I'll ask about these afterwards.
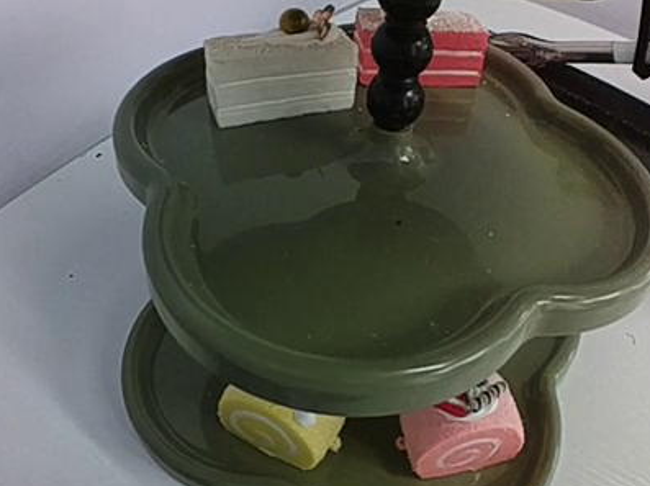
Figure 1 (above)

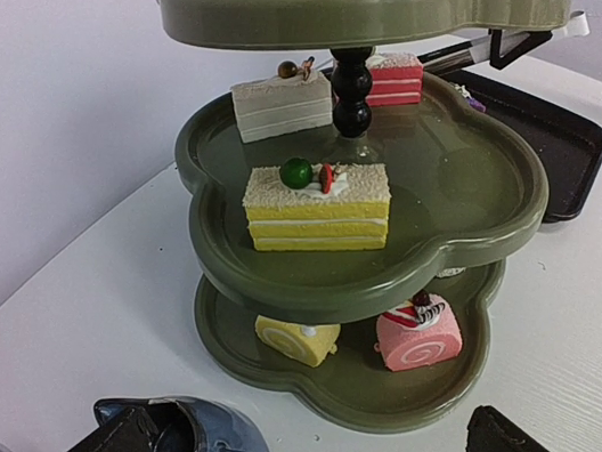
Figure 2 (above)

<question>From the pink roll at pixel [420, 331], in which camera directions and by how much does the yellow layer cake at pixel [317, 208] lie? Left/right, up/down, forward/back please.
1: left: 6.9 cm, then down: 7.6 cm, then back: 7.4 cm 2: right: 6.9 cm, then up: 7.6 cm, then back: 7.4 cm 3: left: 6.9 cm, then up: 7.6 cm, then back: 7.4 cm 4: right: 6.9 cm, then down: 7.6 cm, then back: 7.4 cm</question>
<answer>3: left: 6.9 cm, then up: 7.6 cm, then back: 7.4 cm</answer>
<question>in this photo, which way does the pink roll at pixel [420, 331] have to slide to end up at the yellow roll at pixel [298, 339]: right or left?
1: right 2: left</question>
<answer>2: left</answer>
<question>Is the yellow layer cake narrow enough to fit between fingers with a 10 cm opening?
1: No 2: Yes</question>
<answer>2: Yes</answer>
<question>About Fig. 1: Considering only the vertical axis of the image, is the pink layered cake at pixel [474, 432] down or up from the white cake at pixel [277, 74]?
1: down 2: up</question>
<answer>1: down</answer>
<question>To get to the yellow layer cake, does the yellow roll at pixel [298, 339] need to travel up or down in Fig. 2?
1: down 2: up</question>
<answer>2: up</answer>
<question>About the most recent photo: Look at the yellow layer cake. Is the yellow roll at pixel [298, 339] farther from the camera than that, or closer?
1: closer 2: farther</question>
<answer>2: farther</answer>
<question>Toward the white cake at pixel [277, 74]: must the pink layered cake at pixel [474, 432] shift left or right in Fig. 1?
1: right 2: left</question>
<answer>2: left</answer>
